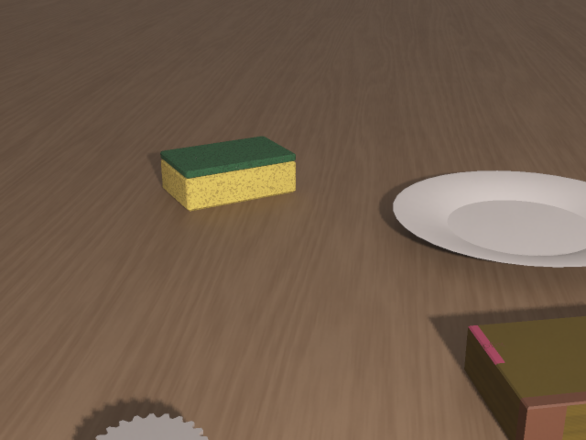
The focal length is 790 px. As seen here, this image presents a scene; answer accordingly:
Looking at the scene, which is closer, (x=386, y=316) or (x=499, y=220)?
(x=386, y=316)

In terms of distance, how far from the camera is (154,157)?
0.745 meters

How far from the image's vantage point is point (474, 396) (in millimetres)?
385

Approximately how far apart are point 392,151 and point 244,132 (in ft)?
0.530

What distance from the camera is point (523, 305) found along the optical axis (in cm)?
47.0

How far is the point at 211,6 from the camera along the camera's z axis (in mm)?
1778

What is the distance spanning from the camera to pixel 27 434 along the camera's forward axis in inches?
14.16

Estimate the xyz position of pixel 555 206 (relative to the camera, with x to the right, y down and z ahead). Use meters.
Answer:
(0.201, -0.010, 0.608)

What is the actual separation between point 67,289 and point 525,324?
0.900ft

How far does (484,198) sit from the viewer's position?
62.2 cm

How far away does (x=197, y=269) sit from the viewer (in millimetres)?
518

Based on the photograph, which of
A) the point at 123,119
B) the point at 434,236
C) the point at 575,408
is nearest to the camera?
the point at 575,408

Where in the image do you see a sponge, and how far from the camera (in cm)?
[228, 172], 61.9 cm

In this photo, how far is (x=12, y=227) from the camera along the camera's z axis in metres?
0.586

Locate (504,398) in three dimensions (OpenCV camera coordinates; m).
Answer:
(0.095, 0.080, 0.355)

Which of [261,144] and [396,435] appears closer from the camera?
[396,435]

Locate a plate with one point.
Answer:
[500, 216]

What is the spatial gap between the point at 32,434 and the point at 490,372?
0.695 ft

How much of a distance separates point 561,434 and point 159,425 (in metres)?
0.170
